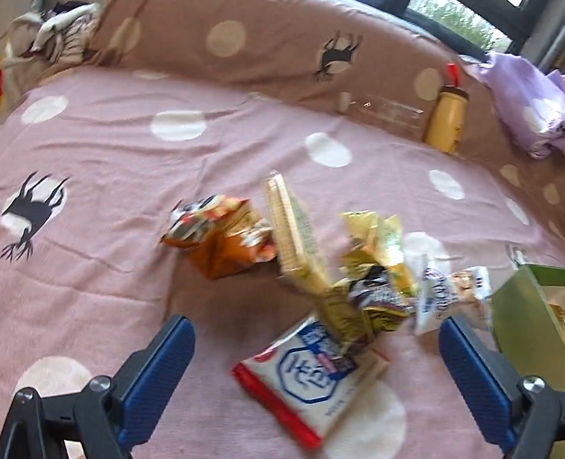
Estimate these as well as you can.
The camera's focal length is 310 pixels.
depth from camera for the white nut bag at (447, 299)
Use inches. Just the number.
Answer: 8.8
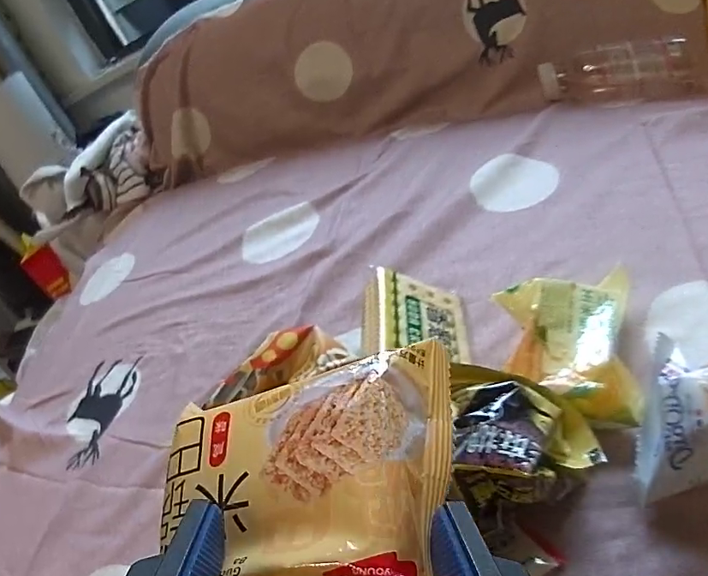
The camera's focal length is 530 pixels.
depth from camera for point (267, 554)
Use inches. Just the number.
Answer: 4.2
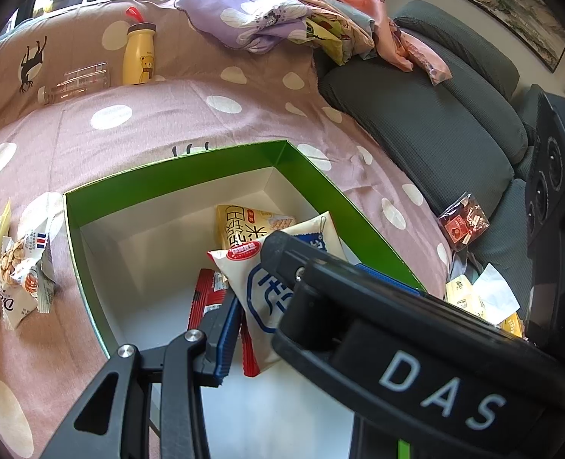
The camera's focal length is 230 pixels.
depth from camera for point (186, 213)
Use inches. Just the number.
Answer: 7.9
